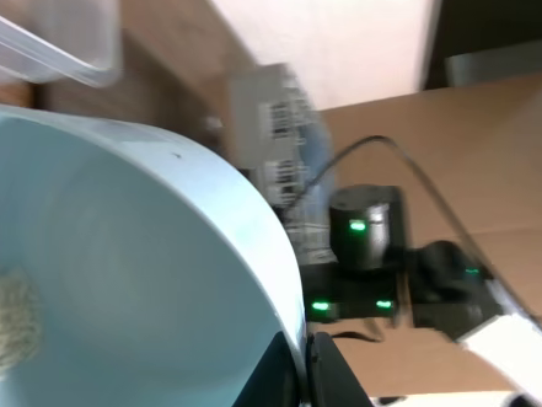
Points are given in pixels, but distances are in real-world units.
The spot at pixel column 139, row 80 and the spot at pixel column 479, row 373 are 1060 millimetres apart.
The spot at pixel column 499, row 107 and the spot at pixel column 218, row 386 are 1143 millimetres apart.
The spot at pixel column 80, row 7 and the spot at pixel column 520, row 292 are 1140 millimetres apart.
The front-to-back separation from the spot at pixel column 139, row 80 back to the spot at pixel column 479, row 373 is 580 millimetres.
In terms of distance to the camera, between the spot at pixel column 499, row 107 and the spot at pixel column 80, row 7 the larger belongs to the spot at pixel column 499, row 107.
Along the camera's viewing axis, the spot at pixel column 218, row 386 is 126 millimetres out.
